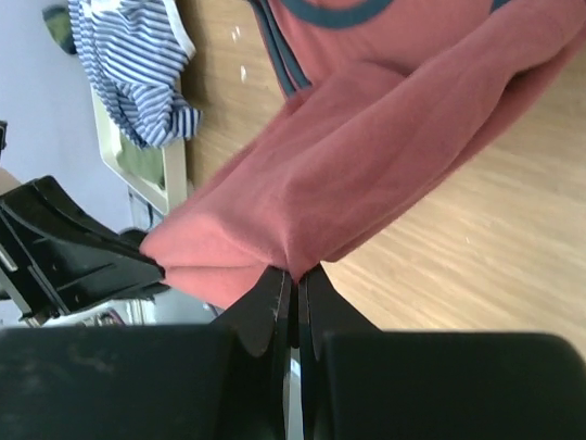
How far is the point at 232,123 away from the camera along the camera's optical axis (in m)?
0.509

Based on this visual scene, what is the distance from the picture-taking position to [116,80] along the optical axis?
1.779ft

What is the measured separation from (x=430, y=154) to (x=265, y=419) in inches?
5.69

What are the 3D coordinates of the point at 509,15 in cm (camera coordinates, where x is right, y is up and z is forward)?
(10.3, 9.7, 19.4)

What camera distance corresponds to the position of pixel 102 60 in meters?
0.548

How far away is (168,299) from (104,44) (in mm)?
517

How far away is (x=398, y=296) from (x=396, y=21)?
0.225 m

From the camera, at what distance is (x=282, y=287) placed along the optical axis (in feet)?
0.347

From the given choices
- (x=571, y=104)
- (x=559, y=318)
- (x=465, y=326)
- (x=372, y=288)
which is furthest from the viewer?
(x=372, y=288)

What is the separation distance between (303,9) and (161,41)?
9.54 inches

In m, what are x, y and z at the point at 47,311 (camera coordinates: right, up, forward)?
(-0.184, -0.068, 0.323)

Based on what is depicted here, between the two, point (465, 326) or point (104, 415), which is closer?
point (104, 415)

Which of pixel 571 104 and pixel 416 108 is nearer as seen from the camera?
pixel 416 108

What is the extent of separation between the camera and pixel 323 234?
14.0 cm

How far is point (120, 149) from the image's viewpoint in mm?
747

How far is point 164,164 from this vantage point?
0.582m

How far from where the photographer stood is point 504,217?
0.922ft

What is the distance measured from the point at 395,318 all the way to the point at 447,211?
0.124m

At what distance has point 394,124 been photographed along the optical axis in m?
0.181

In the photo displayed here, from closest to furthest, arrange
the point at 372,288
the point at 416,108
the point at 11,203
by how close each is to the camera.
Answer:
1. the point at 416,108
2. the point at 11,203
3. the point at 372,288

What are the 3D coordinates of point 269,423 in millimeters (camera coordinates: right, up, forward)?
(-4, -31, 66)

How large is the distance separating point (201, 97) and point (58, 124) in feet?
1.147

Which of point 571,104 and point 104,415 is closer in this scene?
point 104,415
